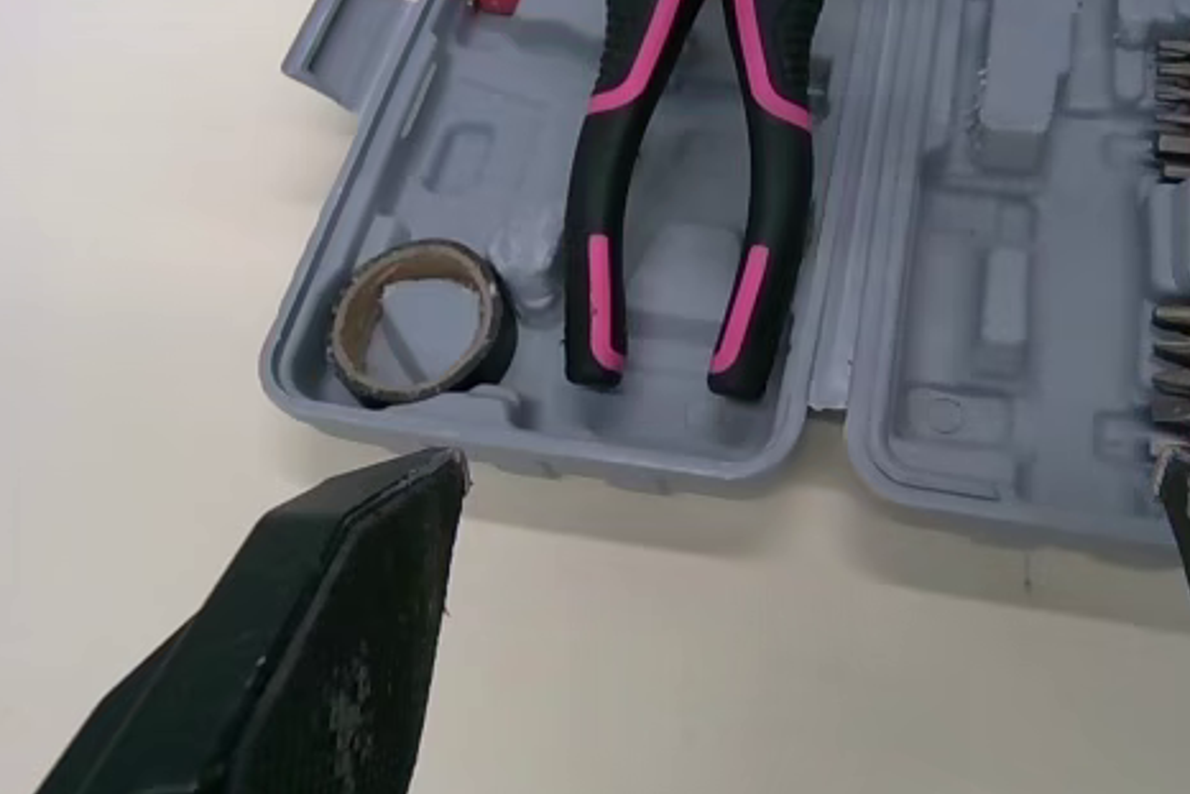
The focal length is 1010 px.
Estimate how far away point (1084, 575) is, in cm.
20.0
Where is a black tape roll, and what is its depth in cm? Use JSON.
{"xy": [422, 259], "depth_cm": 23.0}
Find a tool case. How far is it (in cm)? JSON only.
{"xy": [994, 251], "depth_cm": 22.1}
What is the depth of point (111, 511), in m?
0.23
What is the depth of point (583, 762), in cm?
19.2
